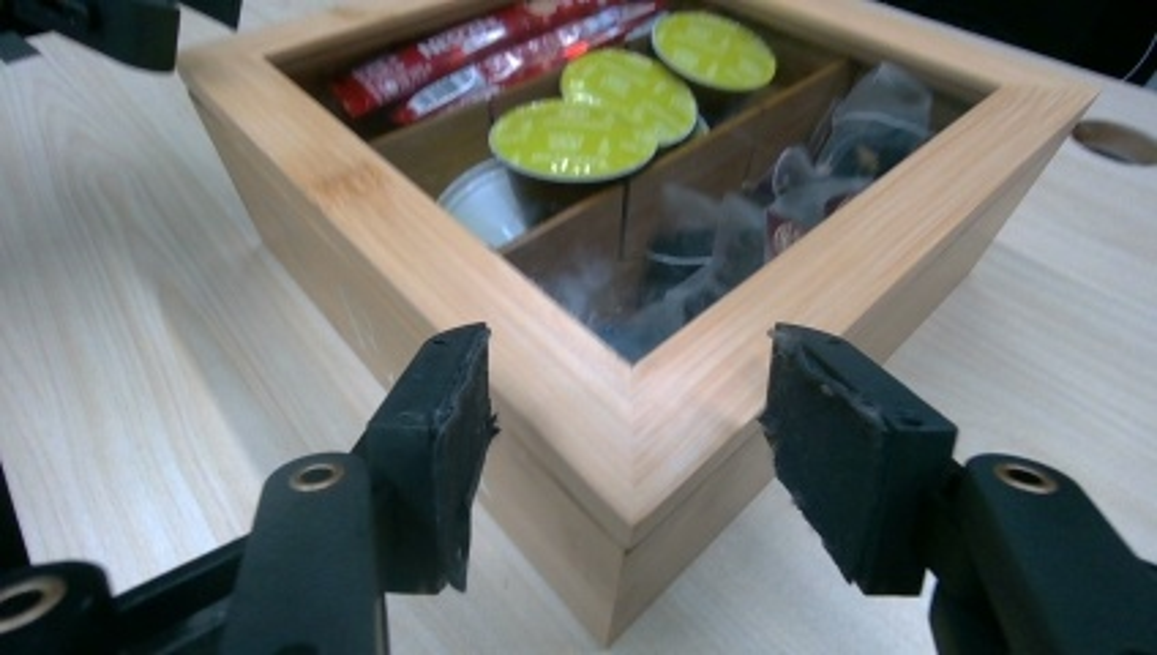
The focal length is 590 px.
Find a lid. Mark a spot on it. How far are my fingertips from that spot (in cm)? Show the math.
Where the fingertips would meet: at (624, 372), depth ≈ 11.2 cm
Lid: at (713, 50), depth ≈ 24.2 cm
Forward = object depth - fingertip depth = 24.2 - 11.2 = 13.0 cm
Right of the fingertips ≈ 4.7 cm
Down from the fingertips ≈ -12.3 cm
Distance = √(forward² + right² + down²) = √(13.0² + 4.7² + (-12.3)²) = 18.5 cm
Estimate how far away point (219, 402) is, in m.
0.215
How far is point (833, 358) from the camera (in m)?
0.082
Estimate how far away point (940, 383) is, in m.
0.225
